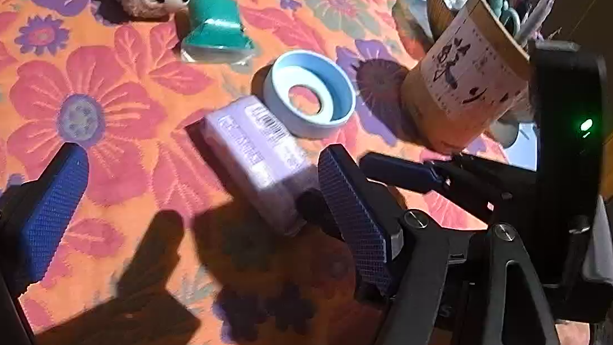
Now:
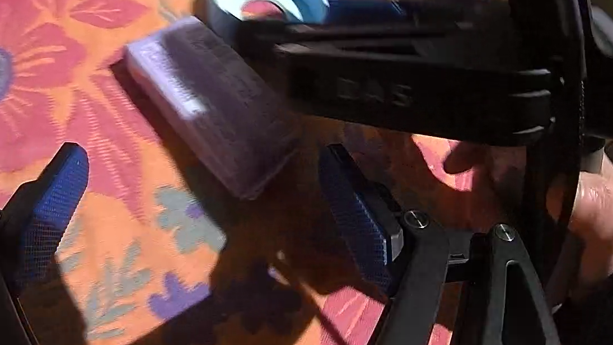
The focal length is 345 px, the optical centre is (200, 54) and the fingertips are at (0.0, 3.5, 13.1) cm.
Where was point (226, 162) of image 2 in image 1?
[274, 209]
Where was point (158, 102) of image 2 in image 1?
[226, 162]
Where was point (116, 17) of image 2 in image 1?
[188, 85]
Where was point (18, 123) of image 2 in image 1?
[111, 166]
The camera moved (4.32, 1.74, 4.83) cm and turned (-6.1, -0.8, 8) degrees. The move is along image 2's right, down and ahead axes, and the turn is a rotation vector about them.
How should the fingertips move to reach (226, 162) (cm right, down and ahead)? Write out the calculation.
In image 1: (274, 209)
Lens distortion: too large to triangulate
Depth ≈ 12.4 cm
Right of the camera = (x − centre x) × depth / focal length = (226 − 200) × 12.4 / 345 = 0.9 cm
Down from the camera = (y − centre y) × depth / focal length = (162 − 54) × 12.4 / 345 = 3.9 cm
From the fingertips = (right, down, depth) − fingertips = (0.9, 3.9, 12.4) − (0.0, 3.5, 13.1) = (0.9, 0.4, -0.7) cm
If I closed now, would that point be between the fingertips? yes
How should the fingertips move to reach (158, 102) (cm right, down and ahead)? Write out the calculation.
In image 1: (226, 162)
Lens distortion: small
With the camera's turn undone = (226, 162) rotated by (6.1, 0.8, -8) degrees = (242, 118)
Parallax in x = 242 − 158 = 84 px
Pixels from centre = 242 − 200 = 42 px
Depth = (focal length × move right − pixels from centre × move ahead) / parallax = (345 × 4.32 − 42 × 4.83) / 84 = (1490.4 − 202.86) / 84 = 1287.54 / 84 = 15.3 cm
Right of the camera = (x − centre x) × depth / focal length = (158 − 200) × 15.3 / 345 = -1.9 cm
Down from the camera = (y − centre y) × depth / focal length = (102 − 54) × 15.3 / 345 = 2.1 cm
From the fingertips = (right, down, depth) − fingertips = (-1.9, 2.1, 15.3) − (0.0, 3.5, 13.1) = (-1.9, -1.4, 2.2) cm
If I closed now, would that point be between the fingertips? no
